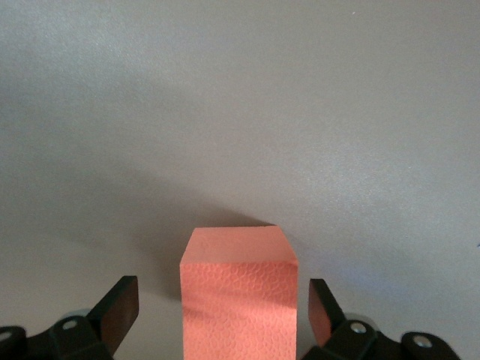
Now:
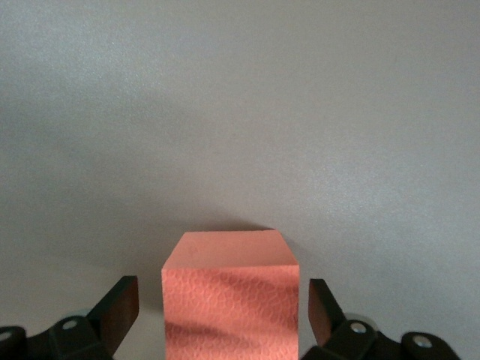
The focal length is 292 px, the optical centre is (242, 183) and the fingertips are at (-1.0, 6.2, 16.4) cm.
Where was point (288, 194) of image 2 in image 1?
[288, 193]
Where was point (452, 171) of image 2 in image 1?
[437, 172]
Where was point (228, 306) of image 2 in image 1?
[237, 295]
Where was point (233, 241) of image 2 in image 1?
[239, 236]
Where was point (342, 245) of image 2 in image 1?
[336, 239]
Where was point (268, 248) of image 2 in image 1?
[270, 243]
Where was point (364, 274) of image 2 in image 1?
[356, 264]
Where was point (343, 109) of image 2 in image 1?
[340, 116]
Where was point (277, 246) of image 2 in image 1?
[279, 241]
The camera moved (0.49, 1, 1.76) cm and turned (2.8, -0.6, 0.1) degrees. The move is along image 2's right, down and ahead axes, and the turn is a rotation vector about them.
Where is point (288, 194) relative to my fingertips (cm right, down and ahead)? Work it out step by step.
Match in image 1: (288, 193)
Lens distortion: small
Corrected for the turn = (288, 193) rotated by (-2.8, 0.6, -0.1) degrees = (291, 207)
Disparity in y = 207 - 194 = 13 px
Pixels from centre = 207 - 183 = 24 px
Depth = (focal length * move down - pixels from centre * move ahead) / disparity = (292 * 1 - 24 * 1.76) / 13 = (292 - 42.24) / 13 = 249.76 / 13 = 19.2 cm
Right of the camera = (x - centre x) * depth / focal length = (288 - 242) * 19.2 / 292 = 3.0 cm
Down from the camera = (y - centre y) * depth / focal length = (194 - 183) * 19.2 / 292 = 0.7 cm
Offset = (right, down, depth) - fingertips = (3.0, 0.7, 19.2) - (-1.0, 6.2, 16.4) = (4.0, -5.5, 2.8) cm
Between the fingers? no
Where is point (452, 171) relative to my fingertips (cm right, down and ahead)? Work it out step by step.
Match in image 1: (437, 172)
Lens distortion: small
Corrected for the turn = (437, 172) rotated by (-2.8, 0.6, -0.1) degrees = (441, 186)
Disparity in y = 186 - 171 = 15 px
Pixels from centre = 186 - 183 = 3 px
Depth = (focal length * move down - pixels from centre * move ahead) / disparity = (292 * 1 - 3 * 1.76) / 15 = (292 - 5.28) / 15 = 286.72 / 15 = 19.1 cm
Right of the camera ≈ 13.9 cm
Down from the camera ≈ -0.8 cm
Offset = (right, down, depth) - fingertips = (13.9, -0.8, 19.1) - (-1.0, 6.2, 16.4) = (14.9, -7.0, 2.7) cm
Between the fingers? no
